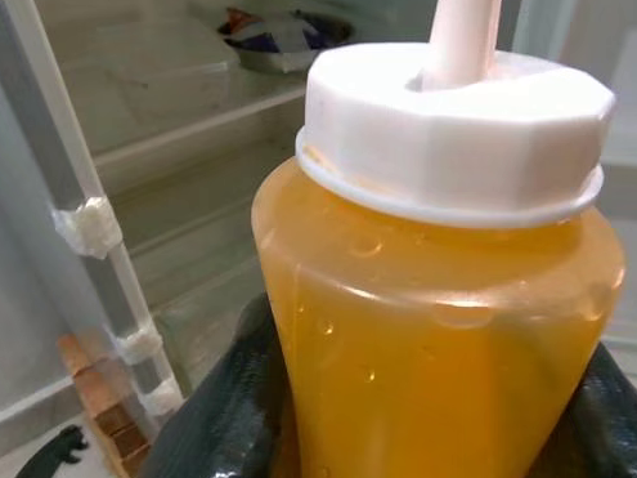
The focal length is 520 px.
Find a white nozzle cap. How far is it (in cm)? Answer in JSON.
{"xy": [499, 151], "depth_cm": 5.4}
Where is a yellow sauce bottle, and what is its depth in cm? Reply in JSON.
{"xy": [465, 342], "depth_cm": 5.5}
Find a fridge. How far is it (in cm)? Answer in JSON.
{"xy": [128, 157], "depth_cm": 47.4}
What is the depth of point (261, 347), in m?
0.068
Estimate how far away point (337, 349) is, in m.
0.059
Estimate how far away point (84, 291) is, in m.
0.424
